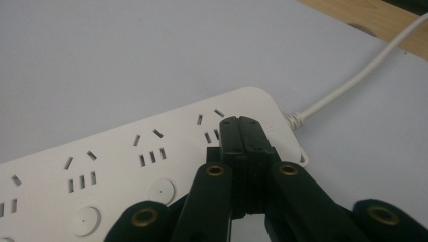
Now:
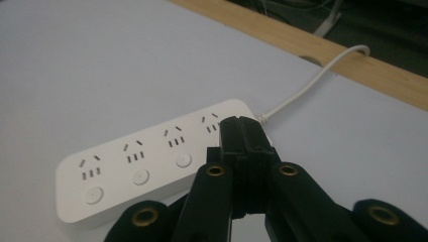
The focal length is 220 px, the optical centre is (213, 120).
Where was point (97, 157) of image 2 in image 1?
[22, 182]
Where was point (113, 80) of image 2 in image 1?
[77, 50]
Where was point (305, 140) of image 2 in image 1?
[360, 156]
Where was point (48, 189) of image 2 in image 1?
out of view
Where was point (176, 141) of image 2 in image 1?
[155, 158]
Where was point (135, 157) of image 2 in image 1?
[86, 185]
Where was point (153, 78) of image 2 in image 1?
[135, 48]
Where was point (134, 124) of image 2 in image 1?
[100, 119]
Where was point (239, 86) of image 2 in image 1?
[260, 65]
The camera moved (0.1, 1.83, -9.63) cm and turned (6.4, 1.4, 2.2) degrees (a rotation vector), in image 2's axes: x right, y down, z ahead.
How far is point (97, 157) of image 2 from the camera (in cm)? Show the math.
Match in image 1: (22, 182)
Lens distortion: small
Corrected for the turn = (22, 182) rotated by (-6.4, -1.4, -2.2) degrees = (7, 219)
Shift in x = 7 - 97 = -90 px
Pixels from centre = 7 - 213 = -206 px
Depth = (focal length * move right - pixels from centre * move ahead) / shift = (220 * 0.1 - (-206) * (-9.63)) / (-90) = (22 - 1983.78) / (-90) = -1961.78 / (-90) = 21.8 cm
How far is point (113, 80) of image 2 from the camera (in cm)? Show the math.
Match in image 1: (77, 50)
Lens distortion: small
Corrected for the turn = (77, 50) rotated by (-6.4, -1.4, -2.2) degrees = (71, 81)
Shift in x = 71 - 113 = -42 px
Pixels from centre = 71 - 213 = -142 px
Depth = (focal length * move right - pixels from centre * move ahead) / shift = (220 * 0.1 - (-142) * (-9.63)) / (-42) = (22 - 1367.46) / (-42) = -1345.46 / (-42) = 32.0 cm
